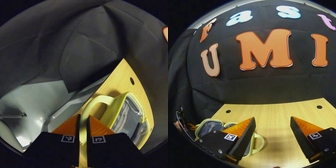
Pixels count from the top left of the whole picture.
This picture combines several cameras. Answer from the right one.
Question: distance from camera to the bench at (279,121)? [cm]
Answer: 43.5 centimetres

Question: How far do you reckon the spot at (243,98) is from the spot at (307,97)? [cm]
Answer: 58.4 centimetres

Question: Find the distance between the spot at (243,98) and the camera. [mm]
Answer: 678 millimetres

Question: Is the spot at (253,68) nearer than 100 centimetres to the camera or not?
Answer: yep

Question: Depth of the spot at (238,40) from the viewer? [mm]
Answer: 437 millimetres

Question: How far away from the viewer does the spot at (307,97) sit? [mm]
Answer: 517 millimetres

